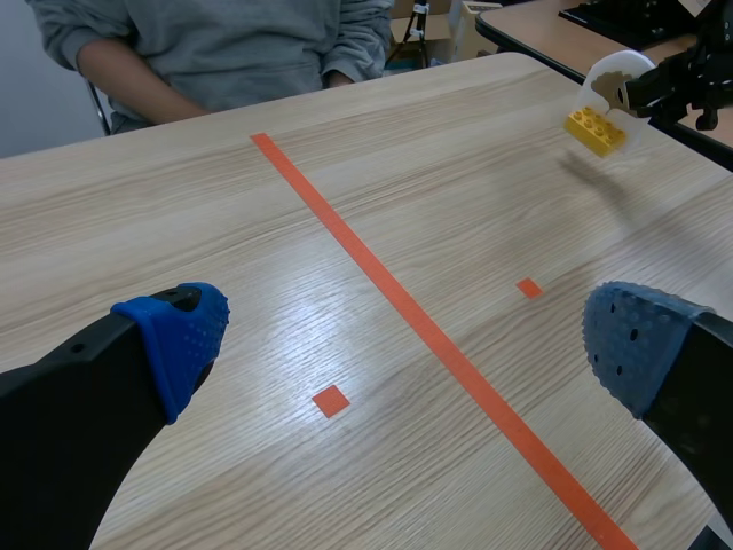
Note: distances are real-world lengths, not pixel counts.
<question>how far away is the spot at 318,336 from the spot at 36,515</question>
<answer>approx. 28.9 cm</answer>
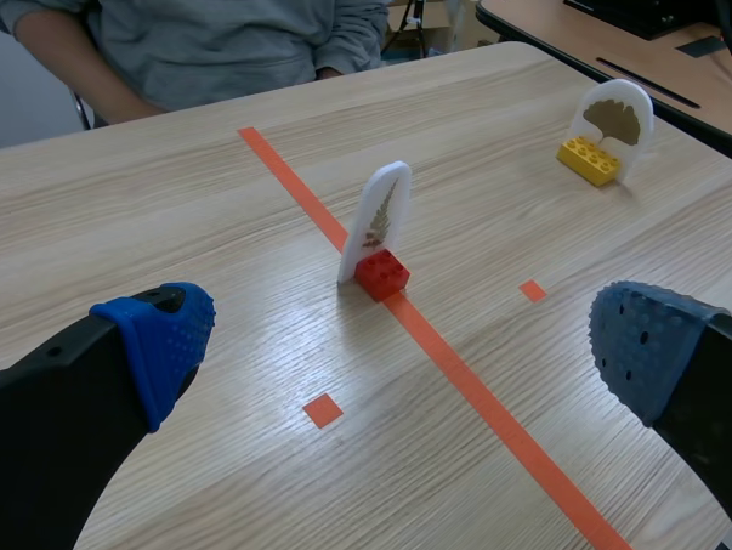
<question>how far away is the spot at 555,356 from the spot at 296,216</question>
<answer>approx. 24.9 cm</answer>
